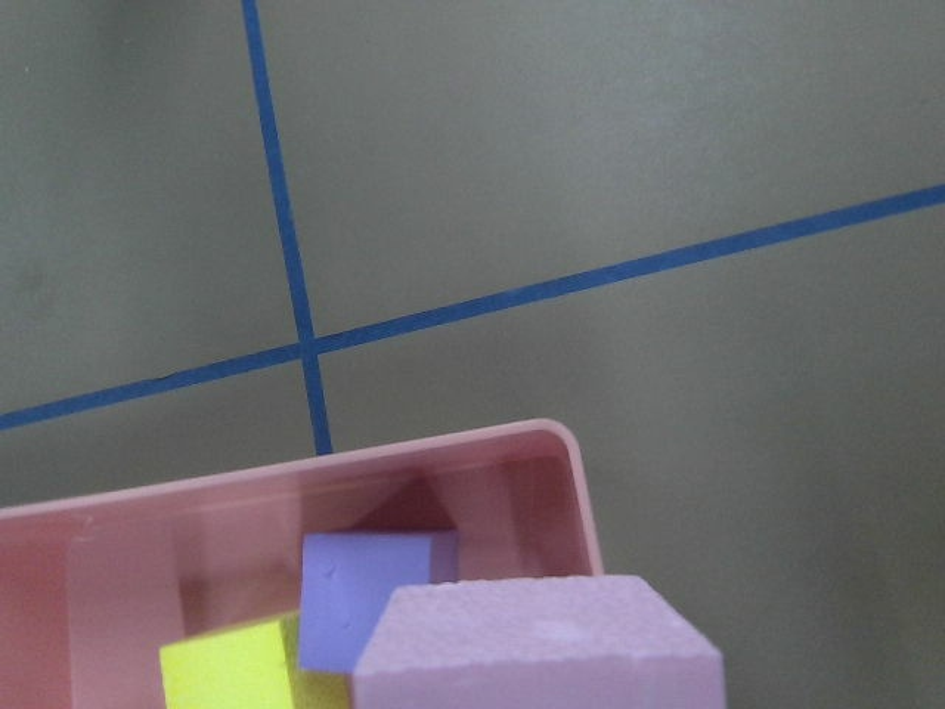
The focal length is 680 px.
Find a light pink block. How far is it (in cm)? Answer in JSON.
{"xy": [576, 641], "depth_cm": 10.4}
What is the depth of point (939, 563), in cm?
32.6
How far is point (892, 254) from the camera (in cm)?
35.1
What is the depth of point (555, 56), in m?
0.40
